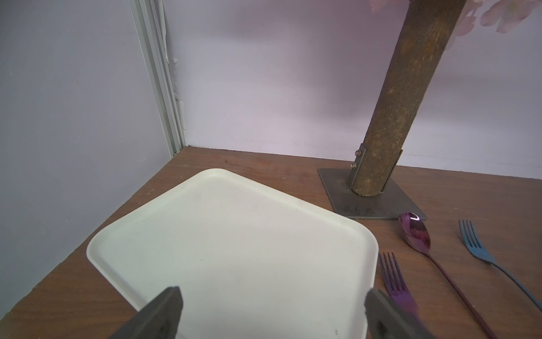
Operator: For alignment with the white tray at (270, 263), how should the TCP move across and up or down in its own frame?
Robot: left: 0.2 cm; down: 10.7 cm
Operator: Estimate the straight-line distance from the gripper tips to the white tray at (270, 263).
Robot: about 15.6 cm
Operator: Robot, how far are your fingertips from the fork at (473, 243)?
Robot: about 35.0 cm
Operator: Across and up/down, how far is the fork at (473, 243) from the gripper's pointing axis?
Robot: right: 29.7 cm; down: 10.9 cm
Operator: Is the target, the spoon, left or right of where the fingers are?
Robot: right
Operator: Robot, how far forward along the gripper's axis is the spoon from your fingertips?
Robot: about 16.1 cm
